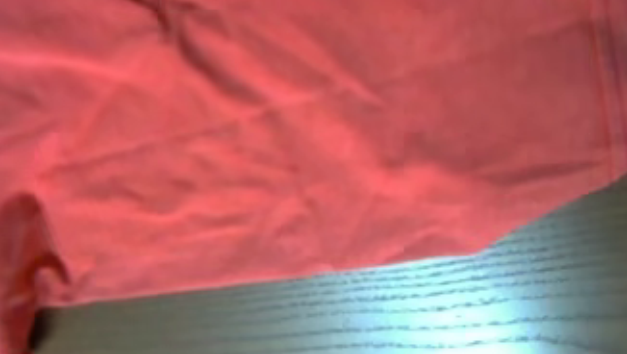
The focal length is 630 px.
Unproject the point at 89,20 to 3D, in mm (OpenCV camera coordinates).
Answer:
(-92, -64, 280)

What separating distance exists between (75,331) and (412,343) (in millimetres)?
176

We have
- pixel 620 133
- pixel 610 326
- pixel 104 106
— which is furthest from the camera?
pixel 104 106

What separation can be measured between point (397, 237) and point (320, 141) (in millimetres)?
53

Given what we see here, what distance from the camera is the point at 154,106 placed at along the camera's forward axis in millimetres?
283

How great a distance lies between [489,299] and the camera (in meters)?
0.27

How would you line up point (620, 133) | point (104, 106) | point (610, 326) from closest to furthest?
point (620, 133) → point (610, 326) → point (104, 106)

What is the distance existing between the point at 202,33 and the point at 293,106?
0.05 meters

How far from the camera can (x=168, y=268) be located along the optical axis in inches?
12.09

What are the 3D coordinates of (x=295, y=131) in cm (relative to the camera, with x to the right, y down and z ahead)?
(-0.7, -1.8, 26.8)

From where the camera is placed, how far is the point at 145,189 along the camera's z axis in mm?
296

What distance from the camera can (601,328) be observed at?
25.5 cm

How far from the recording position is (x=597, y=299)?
0.826 ft

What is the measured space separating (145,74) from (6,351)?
15.6 cm

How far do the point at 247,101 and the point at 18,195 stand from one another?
128mm

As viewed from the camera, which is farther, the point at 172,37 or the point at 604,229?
the point at 172,37

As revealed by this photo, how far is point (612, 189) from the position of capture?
0.776 ft

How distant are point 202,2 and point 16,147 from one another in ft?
0.39

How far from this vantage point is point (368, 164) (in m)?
0.26

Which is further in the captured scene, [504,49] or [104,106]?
[104,106]

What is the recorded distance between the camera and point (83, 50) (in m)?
0.28

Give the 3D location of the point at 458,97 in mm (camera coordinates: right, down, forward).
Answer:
(58, -31, 244)

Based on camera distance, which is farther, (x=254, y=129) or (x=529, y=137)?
(x=254, y=129)
